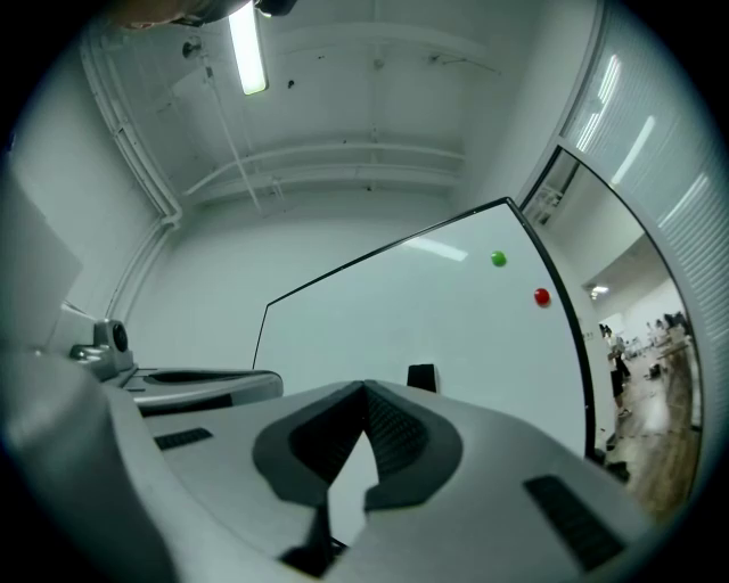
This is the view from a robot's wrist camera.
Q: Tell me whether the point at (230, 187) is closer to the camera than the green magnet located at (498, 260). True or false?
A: False.
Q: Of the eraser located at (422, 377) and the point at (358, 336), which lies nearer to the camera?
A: eraser located at (422, 377)
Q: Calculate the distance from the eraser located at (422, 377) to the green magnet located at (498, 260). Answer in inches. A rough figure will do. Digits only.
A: 11
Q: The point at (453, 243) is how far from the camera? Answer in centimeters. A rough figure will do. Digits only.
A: 39
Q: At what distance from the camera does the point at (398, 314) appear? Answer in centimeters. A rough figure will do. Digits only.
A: 41
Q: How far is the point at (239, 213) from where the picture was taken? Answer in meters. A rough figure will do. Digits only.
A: 1.93
